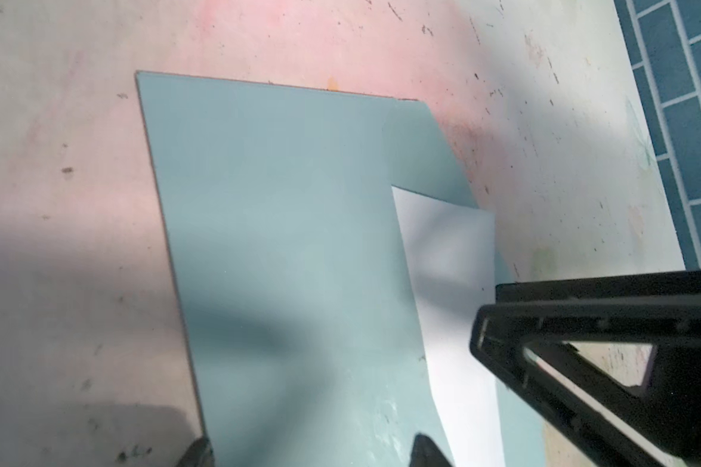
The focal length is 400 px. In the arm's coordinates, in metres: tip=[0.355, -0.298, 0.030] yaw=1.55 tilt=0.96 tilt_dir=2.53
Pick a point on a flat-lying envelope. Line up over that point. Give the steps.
Flat-lying envelope: at (449, 232)
Going straight down, the gripper lands at: (261, 442)
Gap right in the picture: about 0.097 m
Gap up in the picture: about 0.068 m
Picture right, in the arm's axes = (cos(yaw), sin(yaw)) = (cos(1.55), sin(1.55)) = (0.021, 1.000)
Picture up, in the arm's axes = (-sin(yaw), cos(yaw)) = (-1.000, 0.021)
Move = gap right * picture right + gap up * picture up = 0.097 * (0.021, 1.000) + 0.068 * (-1.000, 0.021) = (-0.066, 0.098) m
New position = tip + move = (0.355, -0.298) + (-0.066, 0.098) = (0.289, -0.200) m
Length of the move = sqrt((-0.066)^2 + 0.098^2) = 0.118 m
Already lined up (within 0.02 m)? 0.118 >= 0.02, so no
